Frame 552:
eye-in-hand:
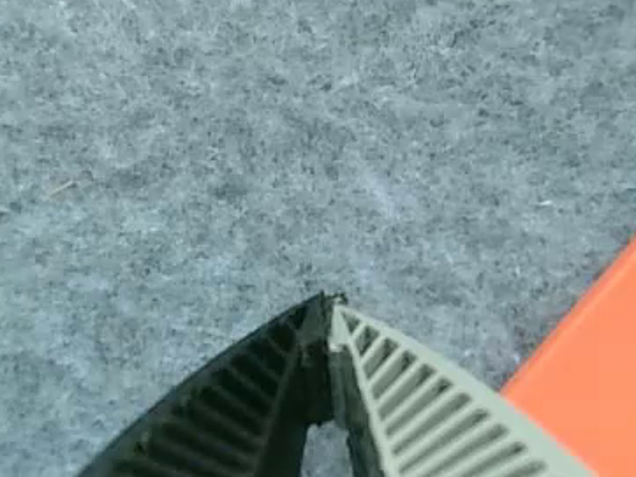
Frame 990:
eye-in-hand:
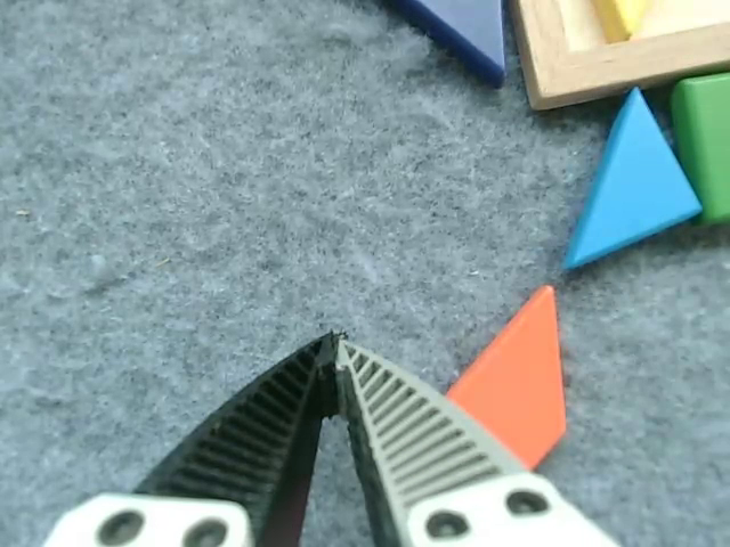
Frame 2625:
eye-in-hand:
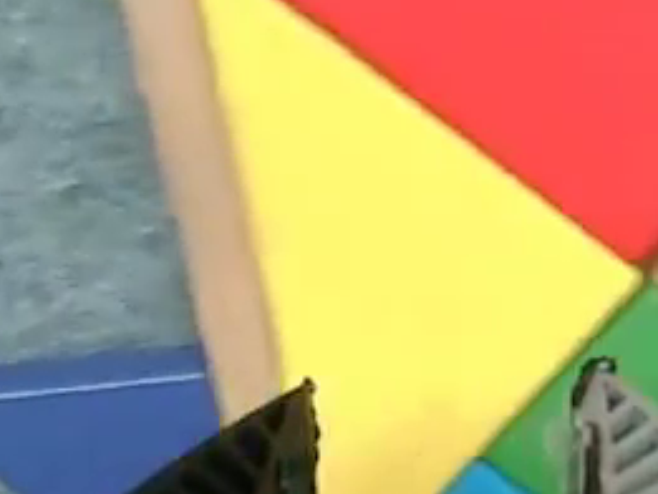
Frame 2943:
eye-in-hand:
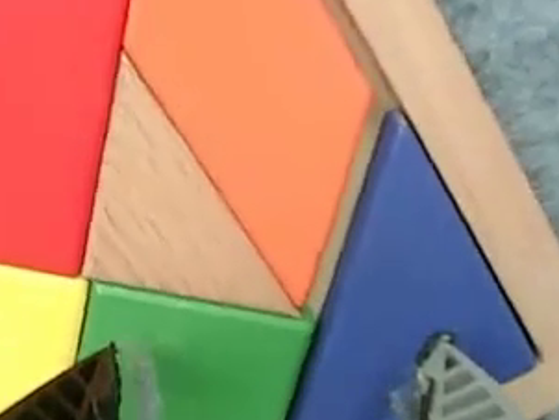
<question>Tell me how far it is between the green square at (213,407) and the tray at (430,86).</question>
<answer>0.060 meters</answer>
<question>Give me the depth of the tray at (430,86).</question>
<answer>0.119 meters</answer>
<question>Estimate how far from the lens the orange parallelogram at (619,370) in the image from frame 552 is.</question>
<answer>0.118 meters</answer>
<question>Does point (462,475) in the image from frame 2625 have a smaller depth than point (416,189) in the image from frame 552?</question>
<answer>No</answer>
